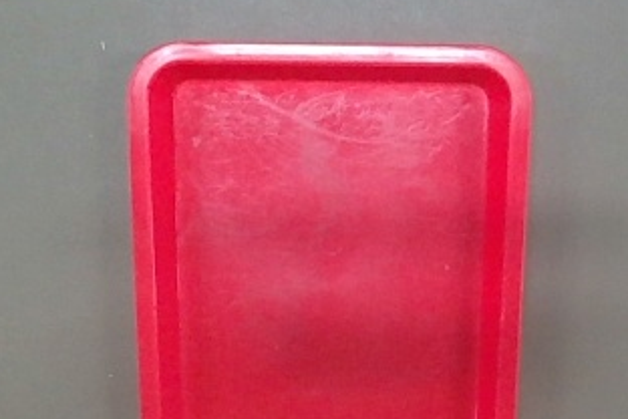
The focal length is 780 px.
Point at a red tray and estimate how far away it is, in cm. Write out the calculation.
Location: (333, 192)
Edges: (137, 277), (520, 282)
Size in the image = sqrt((520 - 137)^2 + (282 - 277)^2) = 383 px
Actual size ≈ 26.0 cm
Depth = focal length * actual size / size in the image = 780 * 26.0 / 383 = 53.0 cm
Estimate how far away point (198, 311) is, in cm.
56.4
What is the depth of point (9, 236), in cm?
55.6
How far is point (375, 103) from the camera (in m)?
0.536
